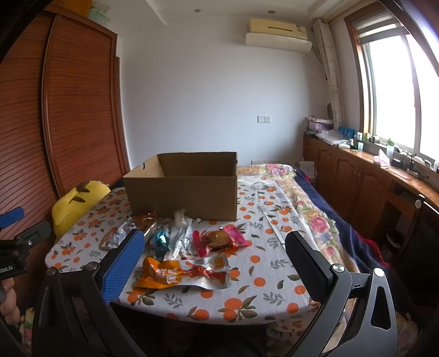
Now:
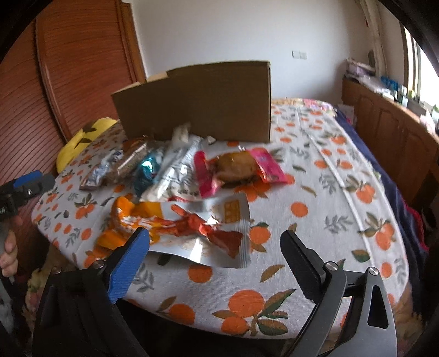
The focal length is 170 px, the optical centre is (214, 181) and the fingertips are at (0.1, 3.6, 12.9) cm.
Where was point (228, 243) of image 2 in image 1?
[219, 278]
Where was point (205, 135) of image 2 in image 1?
[194, 217]
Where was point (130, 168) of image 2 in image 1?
[147, 238]
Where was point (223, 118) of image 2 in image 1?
[206, 206]
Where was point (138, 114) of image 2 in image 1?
[145, 197]
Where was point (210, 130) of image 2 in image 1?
[197, 212]
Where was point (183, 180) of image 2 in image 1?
[187, 247]
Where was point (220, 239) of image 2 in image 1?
[214, 276]
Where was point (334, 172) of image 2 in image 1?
[277, 235]
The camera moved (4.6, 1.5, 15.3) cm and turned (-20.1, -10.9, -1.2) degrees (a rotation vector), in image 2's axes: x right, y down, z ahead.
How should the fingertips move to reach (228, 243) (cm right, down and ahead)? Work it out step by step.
Match in image 1: (219, 278)
Lens distortion: too large to triangulate
Estimated depth ≈ 13.5 cm
Right of the camera ≈ 1.1 cm
Down from the camera ≈ 5.2 cm
From the fingertips = (right, down, depth) - fingertips = (1.1, 5.2, 13.5) - (0.1, 3.6, 12.9) = (1.0, 1.6, 0.6) cm
Between the fingers? maybe
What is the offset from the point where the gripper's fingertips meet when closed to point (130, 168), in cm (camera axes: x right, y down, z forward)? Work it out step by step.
Match in image 1: (147, 238)
Lens distortion: significant, but it mostly cancels in the depth
Without the rotation = (147, 238) rotated by (20.1, 10.9, 1.2) degrees = (184, 174)
Shift in x = 184 - 130 = 54 px
Pixels from centre = 184 - 214 = -30 px
Depth = (focal length * move right - pixels from centre * move ahead) / shift = (170 * 4.6 - (-30) * 15.3) / 54 = (782 - (-459)) / 54 = 1241 / 54 = 23.0 cm
Right of the camera ≈ -12.6 cm
Down from the camera ≈ -2.0 cm
From the fingertips = (right, down, depth) - fingertips = (-12.6, -2.0, 23.0) - (0.1, 3.6, 12.9) = (-12.7, -5.6, 10.1) cm
Between the fingers? no
